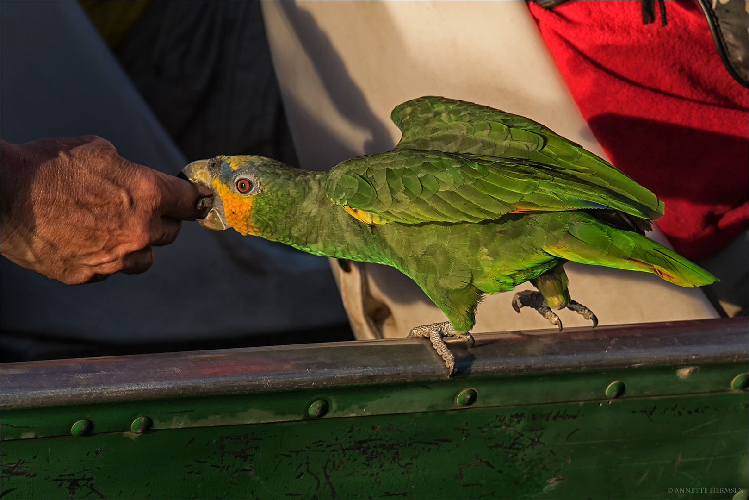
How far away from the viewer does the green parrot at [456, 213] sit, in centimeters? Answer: Around 43.7 cm
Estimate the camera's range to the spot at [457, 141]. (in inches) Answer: Around 19.0 in
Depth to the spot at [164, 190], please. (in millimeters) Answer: Around 477 mm
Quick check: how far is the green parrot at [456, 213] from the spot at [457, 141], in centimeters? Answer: Around 6.6 cm
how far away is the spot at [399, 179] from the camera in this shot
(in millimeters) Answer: Around 440 mm
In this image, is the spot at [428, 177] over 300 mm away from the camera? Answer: Yes
